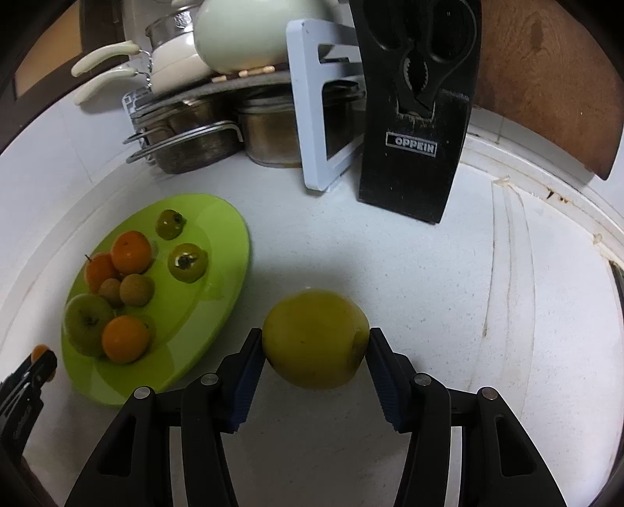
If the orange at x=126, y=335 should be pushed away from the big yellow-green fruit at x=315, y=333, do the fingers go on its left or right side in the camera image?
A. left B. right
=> B.
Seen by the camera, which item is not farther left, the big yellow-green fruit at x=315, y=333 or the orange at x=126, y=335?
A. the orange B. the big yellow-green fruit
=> B.
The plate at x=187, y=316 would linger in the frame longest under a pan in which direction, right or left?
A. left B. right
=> A.
